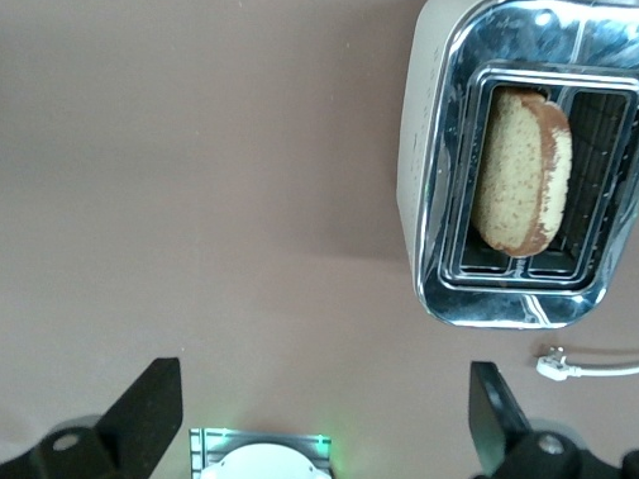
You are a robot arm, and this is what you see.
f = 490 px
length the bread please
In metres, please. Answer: 0.106
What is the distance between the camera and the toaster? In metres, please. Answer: 0.294
